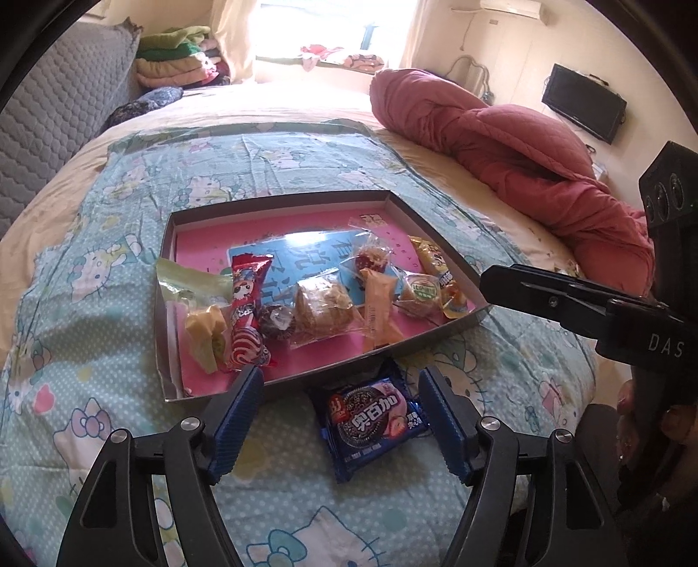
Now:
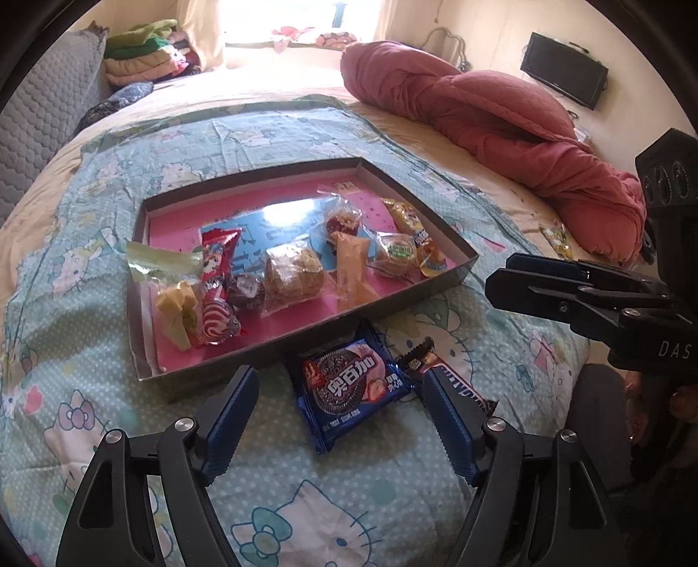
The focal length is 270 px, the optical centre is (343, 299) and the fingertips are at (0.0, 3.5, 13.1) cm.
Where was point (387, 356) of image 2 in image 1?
[407, 394]
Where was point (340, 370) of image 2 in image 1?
[365, 406]
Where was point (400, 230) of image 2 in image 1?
[425, 270]
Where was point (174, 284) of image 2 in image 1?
[204, 307]
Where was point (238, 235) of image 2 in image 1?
[269, 262]
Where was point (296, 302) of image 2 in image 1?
[325, 337]
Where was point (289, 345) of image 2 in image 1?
[316, 378]
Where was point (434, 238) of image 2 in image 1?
[458, 280]
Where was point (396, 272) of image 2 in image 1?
[420, 312]
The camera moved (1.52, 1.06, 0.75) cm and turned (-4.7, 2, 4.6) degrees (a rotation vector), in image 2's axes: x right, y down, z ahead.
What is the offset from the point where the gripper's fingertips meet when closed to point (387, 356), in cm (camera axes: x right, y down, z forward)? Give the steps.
In image 1: (407, 394)
Lens distortion: too large to triangulate
Depth ≈ 18.0 cm
Right of the camera = (x − centre x) × depth ÷ focal length = (387 − 343) × 18.0 ÷ 270 = 2.9 cm
Down from the camera = (y − centre y) × depth ÷ focal length = (356 − 299) × 18.0 ÷ 270 = 3.8 cm
Offset = (right, down, depth) − fingertips = (2.9, 3.8, 18.0) − (0.0, 3.5, 13.1) = (2.9, 0.3, 4.9) cm
Is that point where the fingertips would close? no
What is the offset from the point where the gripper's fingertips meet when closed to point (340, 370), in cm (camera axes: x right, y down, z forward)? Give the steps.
In image 1: (365, 406)
Lens distortion: too large to triangulate
Depth ≈ 16.1 cm
Right of the camera = (x − centre x) × depth ÷ focal length = (340 − 343) × 16.1 ÷ 270 = -0.2 cm
Down from the camera = (y − centre y) × depth ÷ focal length = (370 − 299) × 16.1 ÷ 270 = 4.2 cm
Offset = (right, down, depth) − fingertips = (-0.2, 4.2, 16.1) − (0.0, 3.5, 13.1) = (-0.2, 0.7, 3.0) cm
Is that point where the fingertips would close? no
